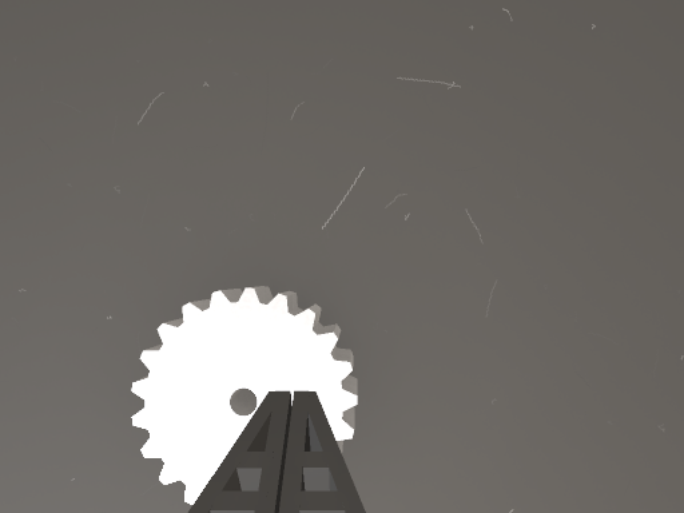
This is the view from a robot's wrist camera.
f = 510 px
measured depth of the gear @ (x=229, y=361) (m): 0.12
camera depth of point (x=381, y=428) (m): 0.13
distance from camera to point (x=207, y=263) (m): 0.14
measured distance point (x=381, y=428) to the gear @ (x=229, y=361) (m): 0.05
